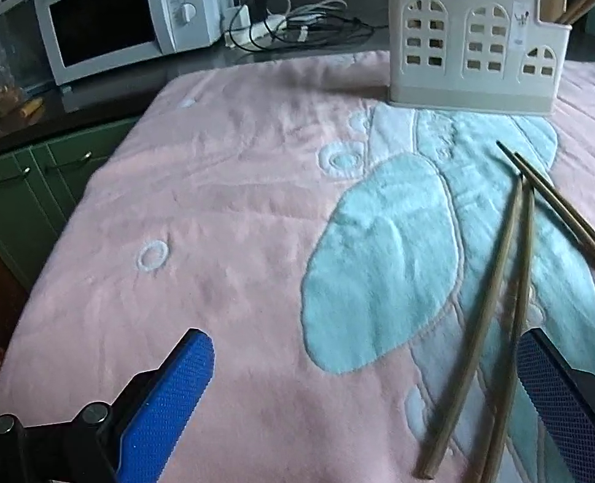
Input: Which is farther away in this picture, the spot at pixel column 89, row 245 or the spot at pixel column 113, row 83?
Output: spot at pixel column 113, row 83
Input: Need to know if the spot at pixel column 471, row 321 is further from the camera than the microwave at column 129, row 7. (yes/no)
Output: no
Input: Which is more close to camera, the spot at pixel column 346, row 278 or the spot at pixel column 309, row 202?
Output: spot at pixel column 346, row 278
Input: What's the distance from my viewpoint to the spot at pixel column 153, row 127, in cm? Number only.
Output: 41.3
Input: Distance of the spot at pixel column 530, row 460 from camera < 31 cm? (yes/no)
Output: yes
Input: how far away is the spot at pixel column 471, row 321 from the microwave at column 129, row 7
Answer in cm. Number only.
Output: 81.9
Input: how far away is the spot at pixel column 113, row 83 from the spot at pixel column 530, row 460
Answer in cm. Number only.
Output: 85.0
